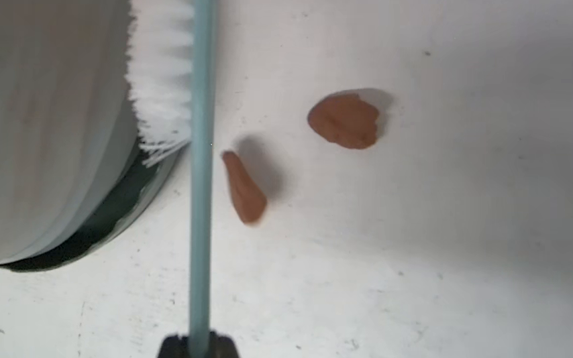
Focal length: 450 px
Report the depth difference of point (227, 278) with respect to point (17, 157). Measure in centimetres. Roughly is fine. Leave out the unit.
7

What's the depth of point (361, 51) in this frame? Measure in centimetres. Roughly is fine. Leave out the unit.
19

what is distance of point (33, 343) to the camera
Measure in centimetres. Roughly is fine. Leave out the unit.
25

